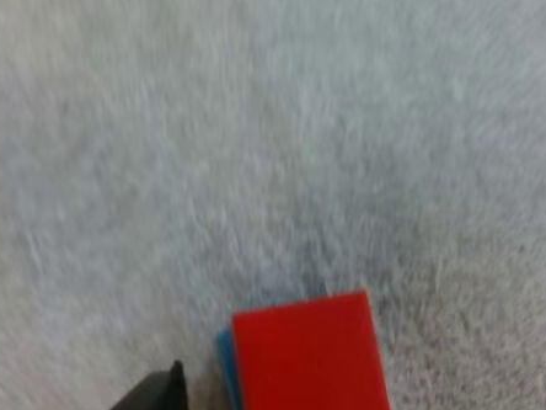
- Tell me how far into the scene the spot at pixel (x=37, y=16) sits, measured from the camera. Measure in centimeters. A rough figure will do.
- 29 cm
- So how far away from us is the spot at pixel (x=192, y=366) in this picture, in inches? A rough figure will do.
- 11 in
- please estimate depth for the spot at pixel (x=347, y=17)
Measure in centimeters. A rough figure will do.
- 30 cm
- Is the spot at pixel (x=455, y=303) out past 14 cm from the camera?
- yes
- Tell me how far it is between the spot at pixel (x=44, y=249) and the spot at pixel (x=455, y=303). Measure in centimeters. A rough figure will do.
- 15 cm
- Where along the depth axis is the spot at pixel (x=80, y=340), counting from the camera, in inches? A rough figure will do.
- 11 in
